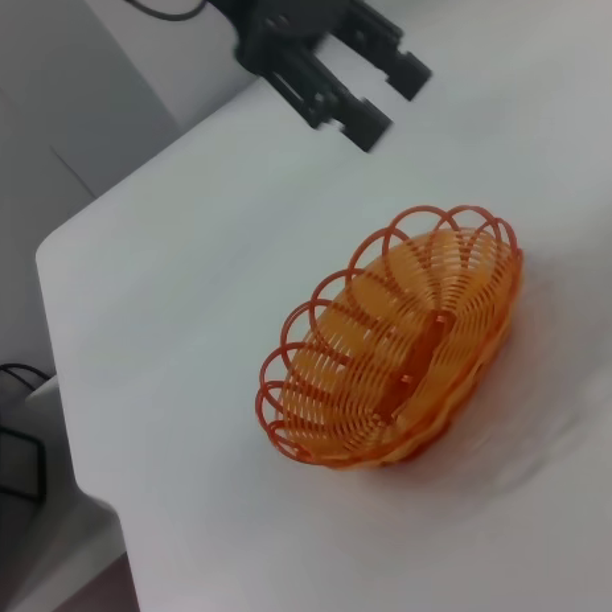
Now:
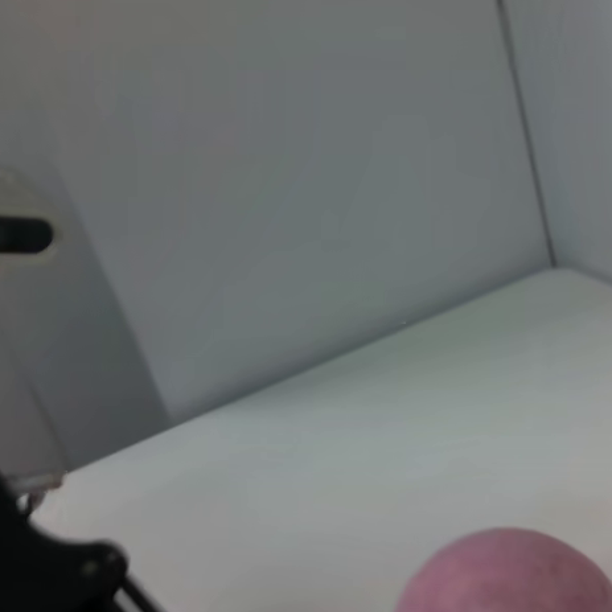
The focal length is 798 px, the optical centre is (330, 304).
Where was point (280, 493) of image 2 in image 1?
[280, 166]
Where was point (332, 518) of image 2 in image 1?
[323, 170]
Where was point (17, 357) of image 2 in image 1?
[27, 124]
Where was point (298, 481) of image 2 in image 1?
[291, 155]
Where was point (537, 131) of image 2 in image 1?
out of view
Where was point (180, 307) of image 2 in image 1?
[155, 40]
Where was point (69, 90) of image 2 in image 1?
out of view
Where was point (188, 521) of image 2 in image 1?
[214, 205]
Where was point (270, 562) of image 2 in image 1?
[283, 211]
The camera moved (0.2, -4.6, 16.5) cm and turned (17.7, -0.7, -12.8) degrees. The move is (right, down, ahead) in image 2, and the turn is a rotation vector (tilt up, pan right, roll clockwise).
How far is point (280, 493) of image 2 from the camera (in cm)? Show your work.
In image 1: (280, 166)
Lens distortion: small
Corrected for the turn = (280, 166) rotated by (-17.7, 0.7, 12.8) degrees = (294, 406)
Parallax in y = 406 − 493 = -87 px
Pixels from centre = 406 − 304 = 102 px
Depth = (focal length × move down − pixels from centre × move ahead) / parallax = (798 × (-4.6) − 102 × 16.5) / (-87) = (-3670.8 − 1683) / (-87) = -5353.8 / (-87) = 61.5 cm
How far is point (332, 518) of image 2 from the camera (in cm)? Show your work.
In image 1: (323, 170)
Lens distortion: small
Corrected for the turn = (323, 170) rotated by (-17.7, 0.7, 12.8) degrees = (335, 419)
Parallax in y = 419 − 518 = -99 px
Pixels from centre = 419 − 304 = 115 px
Depth = (focal length × move down − pixels from centre × move ahead) / parallax = (798 × (-4.6) − 115 × 16.5) / (-99) = (-3670.8 − 1897.5) / (-99) = -5568.3 / (-99) = 56.2 cm
